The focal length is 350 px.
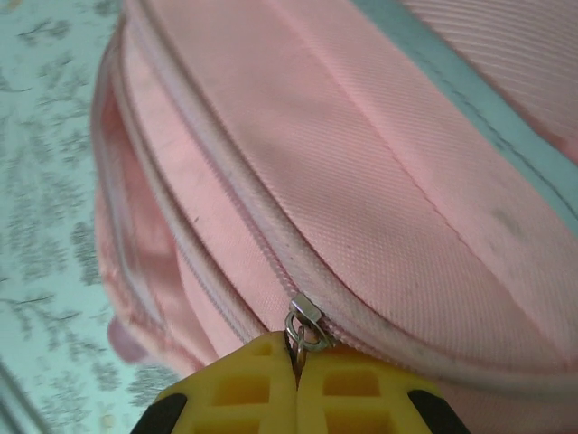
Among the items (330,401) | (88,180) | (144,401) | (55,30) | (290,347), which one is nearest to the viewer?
(330,401)

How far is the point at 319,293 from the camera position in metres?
0.075

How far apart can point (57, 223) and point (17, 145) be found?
0.264 ft

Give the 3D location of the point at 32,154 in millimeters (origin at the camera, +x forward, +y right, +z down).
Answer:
(272, -202, -49)

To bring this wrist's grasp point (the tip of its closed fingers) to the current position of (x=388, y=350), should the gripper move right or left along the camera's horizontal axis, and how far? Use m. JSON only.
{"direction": "right", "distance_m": 0.018}

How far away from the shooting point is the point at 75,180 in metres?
0.257

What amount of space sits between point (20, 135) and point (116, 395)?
0.215m

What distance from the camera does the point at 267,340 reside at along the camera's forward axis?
0.086m

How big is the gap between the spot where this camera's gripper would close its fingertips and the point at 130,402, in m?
0.183

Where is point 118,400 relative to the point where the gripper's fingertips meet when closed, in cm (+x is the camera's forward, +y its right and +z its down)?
(12.9, -11.2, 8.2)

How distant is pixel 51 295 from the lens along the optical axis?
0.247 metres

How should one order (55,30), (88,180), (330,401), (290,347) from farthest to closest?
(55,30)
(88,180)
(290,347)
(330,401)

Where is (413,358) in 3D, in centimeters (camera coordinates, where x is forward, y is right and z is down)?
(7.0, 2.4, 2.8)

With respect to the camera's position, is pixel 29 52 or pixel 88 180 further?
pixel 29 52

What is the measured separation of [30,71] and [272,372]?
1.102ft

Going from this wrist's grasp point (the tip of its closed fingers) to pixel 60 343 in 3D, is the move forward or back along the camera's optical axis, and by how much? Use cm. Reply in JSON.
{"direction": "forward", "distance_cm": 14.7}

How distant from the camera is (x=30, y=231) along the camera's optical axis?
10.27 inches

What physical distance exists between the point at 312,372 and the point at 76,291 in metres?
0.232

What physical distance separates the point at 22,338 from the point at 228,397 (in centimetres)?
26.0

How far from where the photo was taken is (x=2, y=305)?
257 millimetres

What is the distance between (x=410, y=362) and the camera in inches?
2.76

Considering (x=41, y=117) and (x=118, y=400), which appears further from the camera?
(x=41, y=117)

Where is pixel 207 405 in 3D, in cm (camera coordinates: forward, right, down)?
(6.0, -1.4, 3.2)

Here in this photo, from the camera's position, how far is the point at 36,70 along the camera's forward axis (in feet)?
0.931

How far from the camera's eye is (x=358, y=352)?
0.259 feet

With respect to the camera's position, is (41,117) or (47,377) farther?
(41,117)
